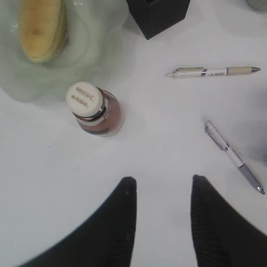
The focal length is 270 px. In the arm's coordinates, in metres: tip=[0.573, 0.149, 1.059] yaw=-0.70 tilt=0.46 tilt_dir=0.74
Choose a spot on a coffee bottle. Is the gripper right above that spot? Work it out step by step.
Coffee bottle: at (94, 108)
Spot straight below the gripper: (147, 162)
Error right in the image ≈ -0.054 m
Error up in the image ≈ 0.058 m
Image right, in the arm's axes = (cos(yaw), sin(yaw)) = (cos(-0.70), sin(-0.70)) = (0.765, -0.644)
Image up, in the arm's axes = (-sin(yaw), cos(yaw)) = (0.644, 0.765)
Move = error right × image right + error up × image up = -0.054 × (0.765, -0.644) + 0.058 × (0.644, 0.765) = (-0.004, 0.079) m
New position = tip + move = (0.573, 0.149) + (-0.004, 0.079) = (0.569, 0.228) m
Distance to move = √((-0.004)² + 0.079²) = 0.079 m
Lined up (within 0.02 m)? 0.079 ≥ 0.02, so no
